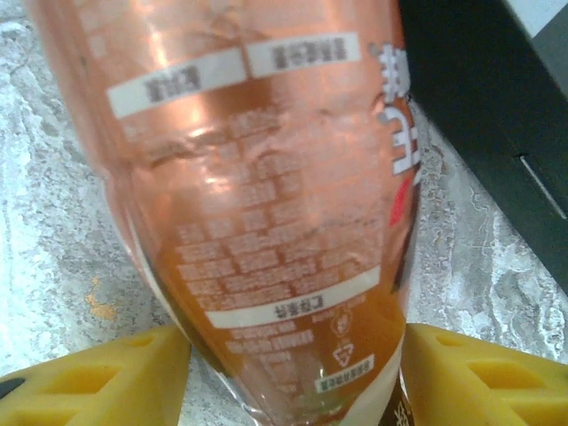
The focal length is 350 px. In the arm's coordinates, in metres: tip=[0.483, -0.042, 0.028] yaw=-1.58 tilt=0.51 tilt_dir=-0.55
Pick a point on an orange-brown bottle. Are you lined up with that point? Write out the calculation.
Orange-brown bottle: pixel (266, 177)
Where the gripper would land: (293, 344)
Error right in the image ≈ -0.015 m
Error up in the image ≈ 0.041 m
Image right, in the arm's axes = (cos(yaw), sin(yaw)) = (cos(-1.58), sin(-1.58)) = (-0.009, -1.000)
Image up, in the arm's axes = (-sin(yaw), cos(yaw)) = (1.000, -0.009)
Move = error right × image right + error up × image up = -0.015 × (-0.009, -1.000) + 0.041 × (1.000, -0.009) = (0.041, 0.015) m
Goal = tip + move = (0.483, -0.042) + (0.041, 0.015) = (0.524, -0.027) m
Length of the move = √(0.041² + 0.015²) = 0.044 m
Lined up (within 0.02 m)? 0.044 ≥ 0.02, so no
